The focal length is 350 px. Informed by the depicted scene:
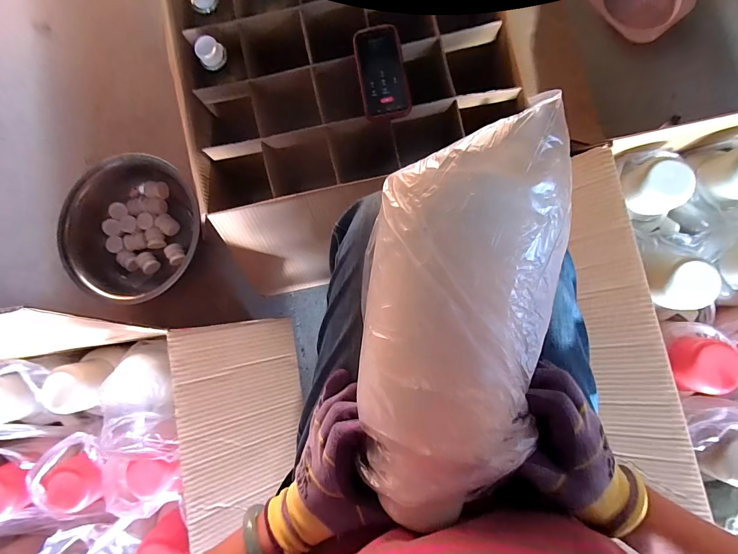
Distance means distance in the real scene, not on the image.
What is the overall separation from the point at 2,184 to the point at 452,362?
1.268 metres

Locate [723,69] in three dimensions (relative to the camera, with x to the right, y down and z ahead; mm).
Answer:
(754, -440, 740)

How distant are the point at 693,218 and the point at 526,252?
56.6 centimetres

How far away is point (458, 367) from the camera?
244 millimetres

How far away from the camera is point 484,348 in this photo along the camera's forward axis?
9.55 inches

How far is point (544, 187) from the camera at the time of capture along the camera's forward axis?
198 mm

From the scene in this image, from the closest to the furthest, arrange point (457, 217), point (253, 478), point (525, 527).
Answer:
point (457, 217), point (525, 527), point (253, 478)

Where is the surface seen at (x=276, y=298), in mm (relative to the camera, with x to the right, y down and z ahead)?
(-226, 52, 864)

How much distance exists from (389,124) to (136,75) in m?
0.751

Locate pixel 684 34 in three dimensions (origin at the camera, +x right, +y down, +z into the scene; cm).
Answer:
(66.7, -51.2, 73.7)

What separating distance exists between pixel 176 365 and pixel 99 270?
20.01 inches

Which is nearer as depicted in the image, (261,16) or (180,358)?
(180,358)

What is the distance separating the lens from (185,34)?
0.655 metres

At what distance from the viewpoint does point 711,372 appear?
19.22 inches

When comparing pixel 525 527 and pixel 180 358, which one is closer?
pixel 525 527

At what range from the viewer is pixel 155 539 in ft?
1.822

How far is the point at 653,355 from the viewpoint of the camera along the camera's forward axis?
0.484 metres

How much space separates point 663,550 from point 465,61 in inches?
30.31

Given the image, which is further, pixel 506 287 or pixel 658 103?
pixel 658 103

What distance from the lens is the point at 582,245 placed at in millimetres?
537

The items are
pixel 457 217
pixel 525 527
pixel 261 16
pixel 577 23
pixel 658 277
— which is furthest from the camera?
pixel 577 23

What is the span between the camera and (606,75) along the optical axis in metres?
0.823

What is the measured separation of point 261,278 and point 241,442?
32.2cm
